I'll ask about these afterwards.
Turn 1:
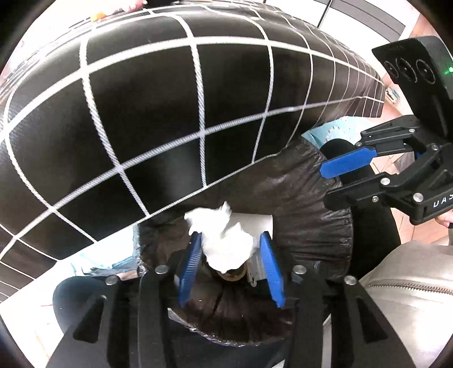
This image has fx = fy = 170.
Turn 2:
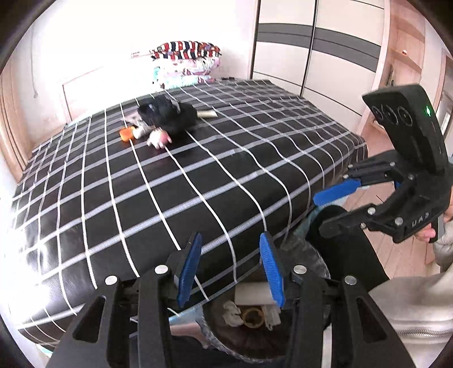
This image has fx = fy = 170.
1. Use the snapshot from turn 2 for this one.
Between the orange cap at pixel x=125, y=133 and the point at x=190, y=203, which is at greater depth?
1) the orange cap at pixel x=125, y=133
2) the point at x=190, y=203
1) the orange cap at pixel x=125, y=133
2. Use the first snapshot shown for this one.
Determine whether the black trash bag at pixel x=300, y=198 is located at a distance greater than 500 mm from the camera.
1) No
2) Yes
1) No
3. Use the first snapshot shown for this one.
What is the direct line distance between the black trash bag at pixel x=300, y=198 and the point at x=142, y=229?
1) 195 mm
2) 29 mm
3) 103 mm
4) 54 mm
1) 195 mm
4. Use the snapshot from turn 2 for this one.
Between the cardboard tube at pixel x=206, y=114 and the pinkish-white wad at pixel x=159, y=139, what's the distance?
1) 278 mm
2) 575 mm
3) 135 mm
3) 135 mm
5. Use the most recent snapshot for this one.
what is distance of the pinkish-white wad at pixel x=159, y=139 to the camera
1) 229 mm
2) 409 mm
1) 229 mm
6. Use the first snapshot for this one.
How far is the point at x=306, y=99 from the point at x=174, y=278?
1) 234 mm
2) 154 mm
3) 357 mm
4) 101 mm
2) 154 mm
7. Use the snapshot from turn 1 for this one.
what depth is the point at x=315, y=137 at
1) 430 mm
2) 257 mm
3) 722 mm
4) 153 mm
1) 430 mm
